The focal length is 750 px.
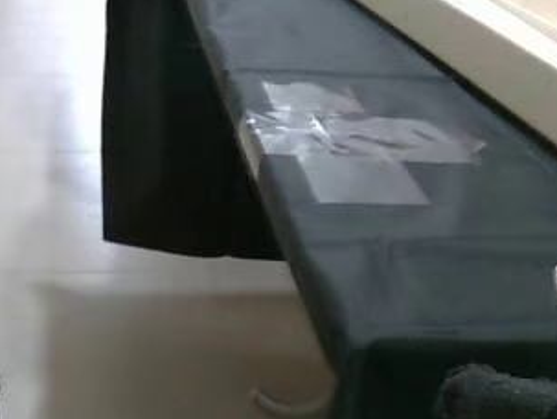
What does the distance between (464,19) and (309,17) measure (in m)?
0.12

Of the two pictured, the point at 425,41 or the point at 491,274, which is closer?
the point at 491,274

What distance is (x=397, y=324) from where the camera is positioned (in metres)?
0.28

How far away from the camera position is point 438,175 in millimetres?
390

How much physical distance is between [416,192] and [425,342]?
0.12 m

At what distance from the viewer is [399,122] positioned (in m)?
0.44

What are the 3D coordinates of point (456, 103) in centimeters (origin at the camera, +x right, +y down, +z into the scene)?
(10.6, -6.2, 48.3)

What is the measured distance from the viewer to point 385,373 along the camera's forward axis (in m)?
0.26

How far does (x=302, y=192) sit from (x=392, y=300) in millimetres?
87

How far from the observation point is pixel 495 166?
0.41 meters

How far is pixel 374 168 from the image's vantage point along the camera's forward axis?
15.36 inches

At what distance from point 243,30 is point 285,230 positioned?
0.27m

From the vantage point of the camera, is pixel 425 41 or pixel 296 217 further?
pixel 425 41

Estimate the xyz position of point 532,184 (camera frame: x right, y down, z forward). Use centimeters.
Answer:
(12.5, -1.1, 39.8)

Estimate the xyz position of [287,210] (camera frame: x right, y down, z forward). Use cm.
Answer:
(0.4, 0.1, 34.7)

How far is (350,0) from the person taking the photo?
67.7 cm

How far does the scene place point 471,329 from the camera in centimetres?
27.3

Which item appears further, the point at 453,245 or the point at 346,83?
the point at 346,83

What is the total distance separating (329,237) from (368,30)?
1.010 ft

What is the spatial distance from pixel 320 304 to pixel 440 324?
0.04 m

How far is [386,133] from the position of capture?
0.43 m
